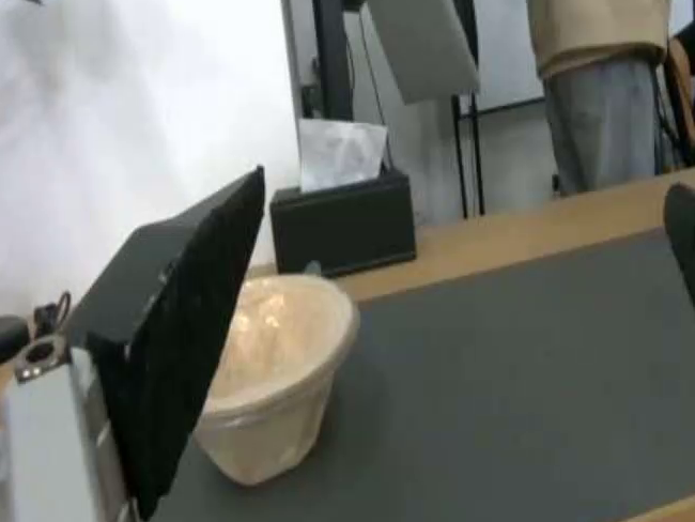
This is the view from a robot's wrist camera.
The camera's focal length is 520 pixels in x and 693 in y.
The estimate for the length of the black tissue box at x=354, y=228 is 7.7 in.
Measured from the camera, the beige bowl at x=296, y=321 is 18.3 in away.
